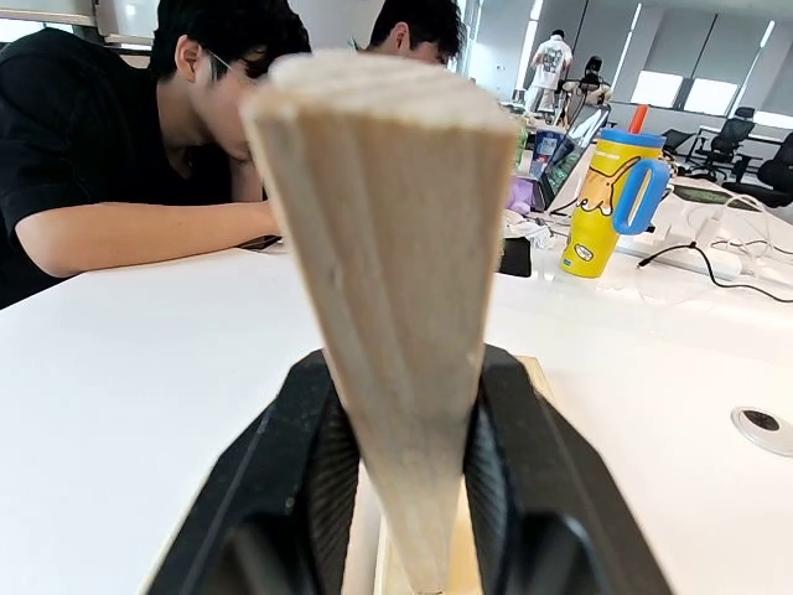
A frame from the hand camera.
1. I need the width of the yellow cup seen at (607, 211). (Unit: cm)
approx. 10.2 cm
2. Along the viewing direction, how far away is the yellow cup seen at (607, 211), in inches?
approx. 21.4 in
